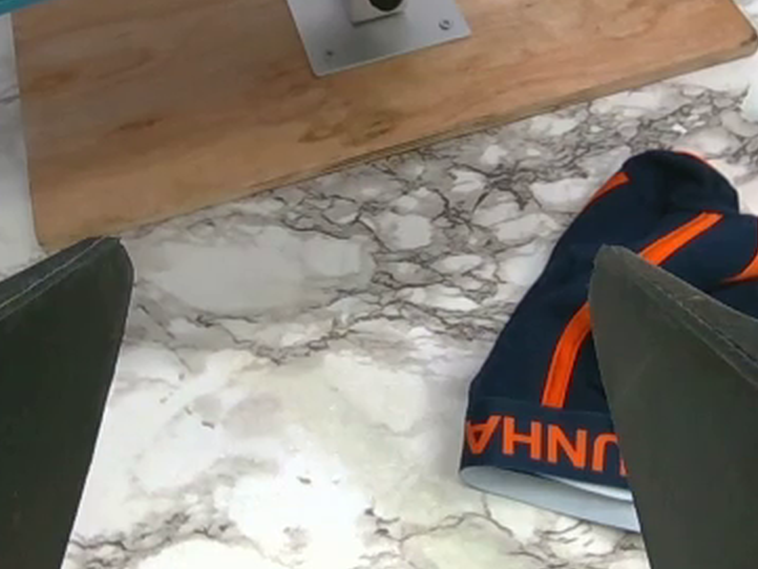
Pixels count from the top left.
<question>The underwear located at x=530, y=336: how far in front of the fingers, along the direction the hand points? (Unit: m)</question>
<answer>Approx. 0.101 meters</answer>
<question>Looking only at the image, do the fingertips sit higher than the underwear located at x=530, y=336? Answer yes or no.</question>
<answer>Yes</answer>
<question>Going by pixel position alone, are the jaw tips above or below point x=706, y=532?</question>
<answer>Above</answer>
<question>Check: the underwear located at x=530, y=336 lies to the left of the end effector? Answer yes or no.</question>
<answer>No</answer>
